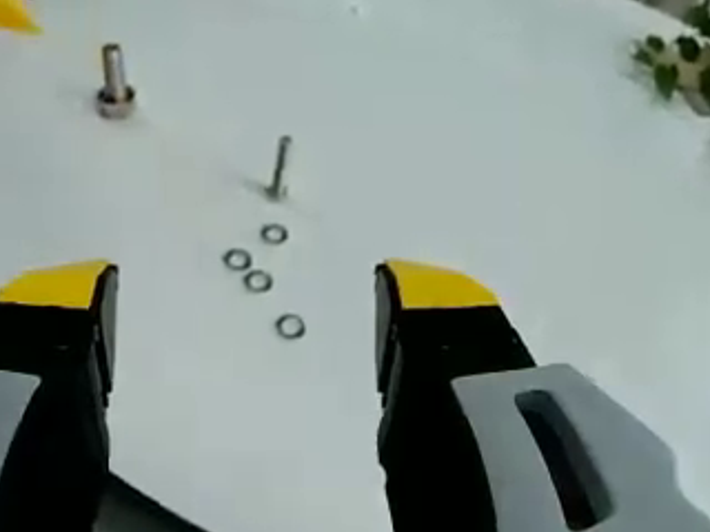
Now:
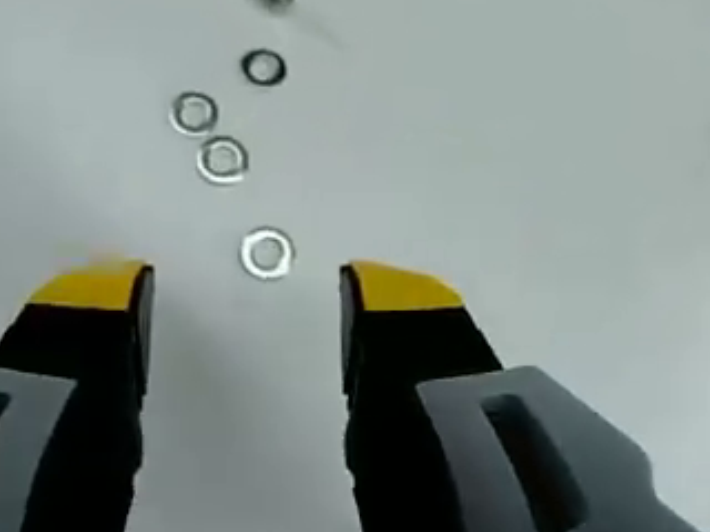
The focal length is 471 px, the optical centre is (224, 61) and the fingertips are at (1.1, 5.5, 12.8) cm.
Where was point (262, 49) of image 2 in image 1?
[273, 224]
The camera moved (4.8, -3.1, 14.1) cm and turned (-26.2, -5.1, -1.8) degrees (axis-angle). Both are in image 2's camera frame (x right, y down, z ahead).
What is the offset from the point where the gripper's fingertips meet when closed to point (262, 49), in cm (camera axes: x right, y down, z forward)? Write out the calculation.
Same point in image 1: (273, 224)
Lens distortion: small
Corrected for the turn = (273, 224) rotated by (26.2, 5.1, 1.8) degrees = (311, 5)
Parallax in x = 311 − 262 = 49 px
Pixels from centre = 311 − 224 = 87 px
Depth = (focal length × move right − pixels from centre × move ahead) ÷ parallax = (471 × 4.8 − 87 × 14.1) ÷ 49 = (2260.8 − 1226.7) ÷ 49 = 1034.1 ÷ 49 = 21.1 cm
Right of the camera = (x − centre x) × depth ÷ focal length = (262 − 224) × 21.1 ÷ 471 = 1.7 cm
Down from the camera = (y − centre y) × depth ÷ focal length = (49 − 61) × 21.1 ÷ 471 = -0.5 cm
Offset = (right, down, depth) − fingertips = (1.7, -0.5, 21.1) − (1.1, 5.5, 12.8) = (0.6, -6.0, 8.3) cm
Would the fingertips close on that exact spot? no
